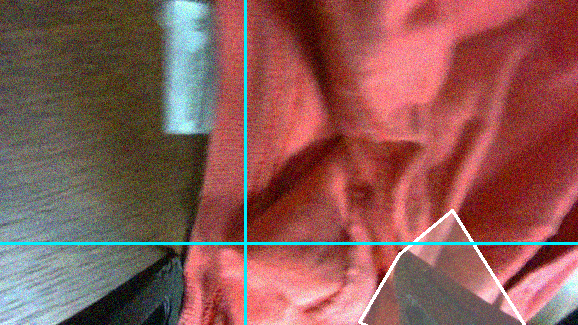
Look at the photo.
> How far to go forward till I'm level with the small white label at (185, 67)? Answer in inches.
The remaining forward travel before the fingers are even with the small white label at (185, 67) is 0.2 in.
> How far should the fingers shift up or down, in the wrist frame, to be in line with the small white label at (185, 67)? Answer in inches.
Looking through the wrist camera, the vertical separation between the gripper's forward line and the small white label at (185, 67) is 2.4 in up.
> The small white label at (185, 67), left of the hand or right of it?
To reach the small white label at (185, 67), the hand has to go left.
